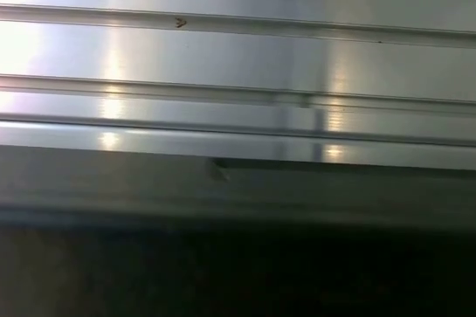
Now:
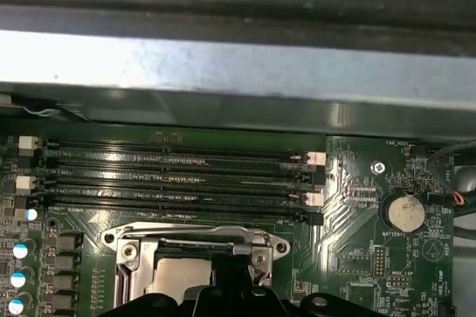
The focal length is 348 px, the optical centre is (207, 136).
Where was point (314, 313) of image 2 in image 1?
out of view
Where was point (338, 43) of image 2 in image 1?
moved
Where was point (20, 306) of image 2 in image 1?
out of view
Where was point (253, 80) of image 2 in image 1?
moved
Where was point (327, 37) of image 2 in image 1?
moved
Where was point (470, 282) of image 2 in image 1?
out of view
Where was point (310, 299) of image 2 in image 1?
out of view
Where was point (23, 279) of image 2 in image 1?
out of view
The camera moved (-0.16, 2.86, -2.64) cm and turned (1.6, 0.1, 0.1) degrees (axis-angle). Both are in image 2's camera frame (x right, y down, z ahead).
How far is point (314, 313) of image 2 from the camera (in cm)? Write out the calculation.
In image 1: out of view, so can't triangulate
Estimated depth ~ 10.3 cm
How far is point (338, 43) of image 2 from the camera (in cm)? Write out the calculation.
In image 1: it moved, so can't triangulate
Estimated depth ~ 4.4 cm
